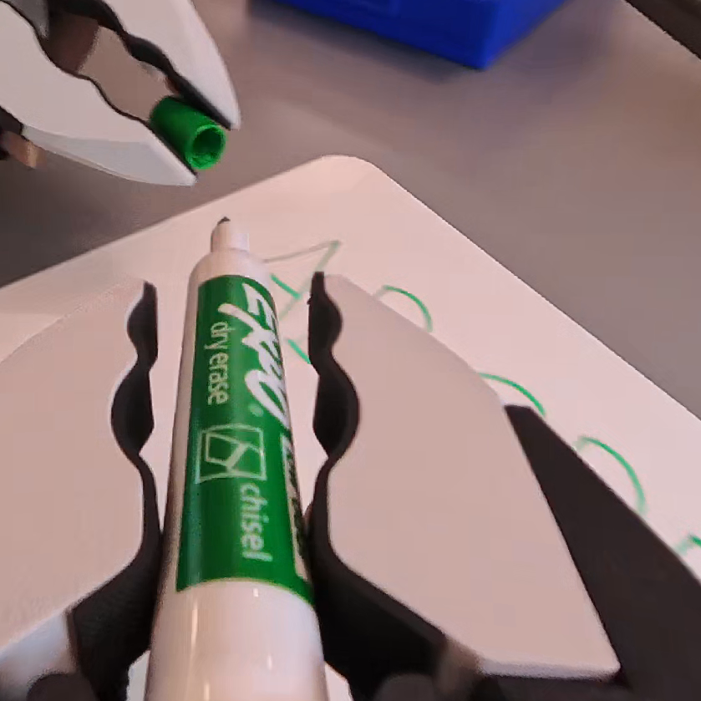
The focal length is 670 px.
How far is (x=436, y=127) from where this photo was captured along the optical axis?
381 millimetres

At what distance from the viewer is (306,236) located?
1.023 ft

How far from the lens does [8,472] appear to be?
0.252ft

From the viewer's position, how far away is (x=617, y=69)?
43.7cm

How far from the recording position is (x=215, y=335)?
0.332 feet

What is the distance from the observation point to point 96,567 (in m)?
0.068

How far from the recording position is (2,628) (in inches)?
2.40

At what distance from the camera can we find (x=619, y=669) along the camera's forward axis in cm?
6.9

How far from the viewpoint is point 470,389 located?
0.333ft
